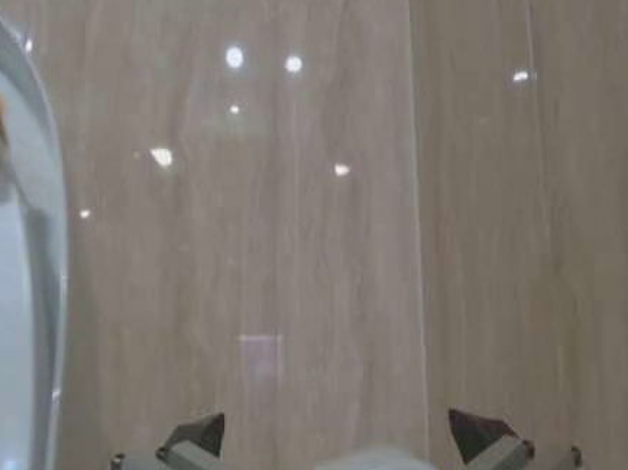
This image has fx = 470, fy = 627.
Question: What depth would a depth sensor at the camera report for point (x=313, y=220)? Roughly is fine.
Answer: 48 centimeters from the camera.

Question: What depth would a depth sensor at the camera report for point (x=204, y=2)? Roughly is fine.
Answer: 54 centimeters from the camera.

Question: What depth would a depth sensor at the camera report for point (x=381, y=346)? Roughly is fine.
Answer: 45 centimeters from the camera.

